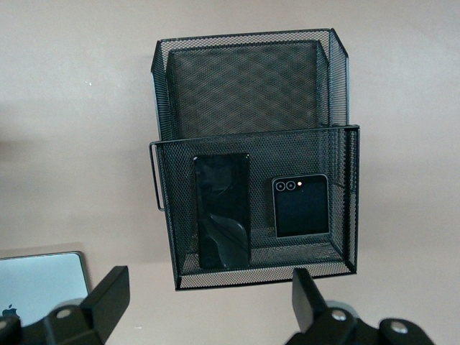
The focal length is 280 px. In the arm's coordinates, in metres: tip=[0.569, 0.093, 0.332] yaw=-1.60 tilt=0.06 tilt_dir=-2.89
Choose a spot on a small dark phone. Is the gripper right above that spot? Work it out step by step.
Small dark phone: at (221, 174)
Going straight down, the gripper lands at: (219, 194)
Offset right in the image ≈ 0.002 m
Offset up in the image ≈ 0.026 m
Image right, in the arm's axes = (cos(yaw), sin(yaw)) = (cos(-1.60), sin(-1.60)) = (-0.029, -1.000)
Image up, in the arm's axes = (-sin(yaw), cos(yaw)) = (1.000, -0.029)
Move = offset right * image right + offset up * image up = 0.002 * (-0.029, -1.000) + 0.026 * (1.000, -0.029) = (0.026, -0.003) m
Goal = tip + move = (0.569, 0.093) + (0.026, -0.003) = (0.595, 0.090) m
Length of the move = sqrt(0.026^2 + (-0.003)^2) = 0.026 m
Lined up (within 0.02 m)? 0.026 >= 0.02, so no
